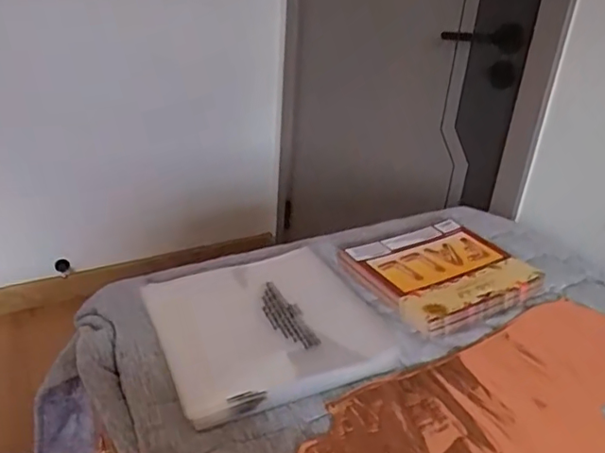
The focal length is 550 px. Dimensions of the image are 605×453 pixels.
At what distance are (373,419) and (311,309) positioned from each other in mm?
164

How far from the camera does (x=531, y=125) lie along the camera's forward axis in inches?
39.89

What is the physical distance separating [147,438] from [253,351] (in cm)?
13.2

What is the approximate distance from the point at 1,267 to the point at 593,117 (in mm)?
1479

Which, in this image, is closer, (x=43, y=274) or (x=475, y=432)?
(x=475, y=432)

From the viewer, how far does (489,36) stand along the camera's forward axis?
3.581 ft

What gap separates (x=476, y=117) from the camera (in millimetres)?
1162

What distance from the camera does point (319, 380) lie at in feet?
1.680

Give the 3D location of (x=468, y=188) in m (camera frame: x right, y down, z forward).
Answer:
(0.357, -0.082, 1.189)

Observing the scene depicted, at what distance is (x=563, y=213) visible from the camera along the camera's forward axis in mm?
1009

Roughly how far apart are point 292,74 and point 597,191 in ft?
4.429

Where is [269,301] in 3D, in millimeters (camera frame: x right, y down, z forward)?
(-36, 82, 607)

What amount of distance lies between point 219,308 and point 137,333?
0.294ft

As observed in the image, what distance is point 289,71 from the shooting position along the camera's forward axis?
6.835 ft

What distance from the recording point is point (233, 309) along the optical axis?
23.69 inches

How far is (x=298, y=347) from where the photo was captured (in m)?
0.555

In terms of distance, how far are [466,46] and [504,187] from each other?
304 mm

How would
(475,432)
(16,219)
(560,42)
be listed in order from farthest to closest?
(16,219), (560,42), (475,432)

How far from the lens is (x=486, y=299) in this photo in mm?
636

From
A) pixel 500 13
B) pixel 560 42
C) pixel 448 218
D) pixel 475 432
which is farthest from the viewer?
pixel 500 13

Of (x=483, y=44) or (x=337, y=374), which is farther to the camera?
(x=483, y=44)

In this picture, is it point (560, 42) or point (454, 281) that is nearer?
point (454, 281)

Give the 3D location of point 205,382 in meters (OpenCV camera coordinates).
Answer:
(-0.093, 0.150, 0.532)
